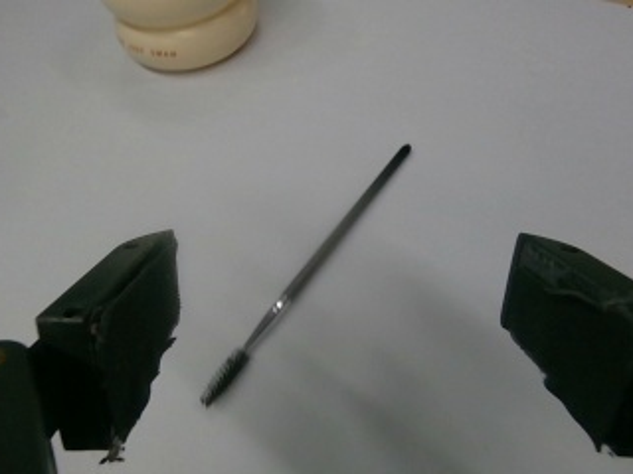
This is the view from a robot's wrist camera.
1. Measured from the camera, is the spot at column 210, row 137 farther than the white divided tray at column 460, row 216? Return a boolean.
Not in the image.
